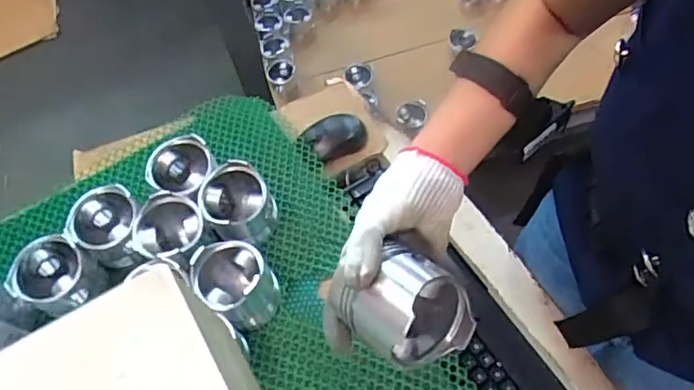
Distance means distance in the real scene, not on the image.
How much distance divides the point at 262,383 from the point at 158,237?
0.199 metres

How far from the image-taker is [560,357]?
2.188 ft

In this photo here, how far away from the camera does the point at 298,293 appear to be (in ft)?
2.079

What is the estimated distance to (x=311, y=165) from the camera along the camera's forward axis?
0.727 metres

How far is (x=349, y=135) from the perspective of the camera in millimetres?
799

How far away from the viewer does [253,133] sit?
74.5 cm

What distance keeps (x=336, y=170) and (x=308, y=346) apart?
0.935 ft

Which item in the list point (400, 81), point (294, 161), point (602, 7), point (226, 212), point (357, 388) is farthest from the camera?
point (400, 81)

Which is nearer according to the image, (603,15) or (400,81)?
(603,15)

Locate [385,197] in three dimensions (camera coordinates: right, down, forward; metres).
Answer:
(0.030, 0.002, 0.427)

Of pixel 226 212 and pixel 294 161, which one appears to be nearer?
pixel 226 212

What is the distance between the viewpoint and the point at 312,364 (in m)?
0.593

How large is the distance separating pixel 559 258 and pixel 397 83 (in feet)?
3.114

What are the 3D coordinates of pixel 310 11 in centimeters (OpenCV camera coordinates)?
(-10.6, -53.6, 163.5)

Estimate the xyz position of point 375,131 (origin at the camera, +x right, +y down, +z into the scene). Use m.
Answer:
(0.041, -0.092, 0.812)

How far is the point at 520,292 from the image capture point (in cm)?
70.8

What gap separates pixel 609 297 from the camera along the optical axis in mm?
498

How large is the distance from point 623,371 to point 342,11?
1327 millimetres

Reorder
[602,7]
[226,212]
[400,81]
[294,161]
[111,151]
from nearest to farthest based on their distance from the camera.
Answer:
[602,7] → [226,212] → [294,161] → [400,81] → [111,151]

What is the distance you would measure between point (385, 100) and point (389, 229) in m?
1.096

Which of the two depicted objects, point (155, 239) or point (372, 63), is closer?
point (155, 239)

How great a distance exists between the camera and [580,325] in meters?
0.543

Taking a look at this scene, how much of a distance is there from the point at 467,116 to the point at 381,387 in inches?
11.58
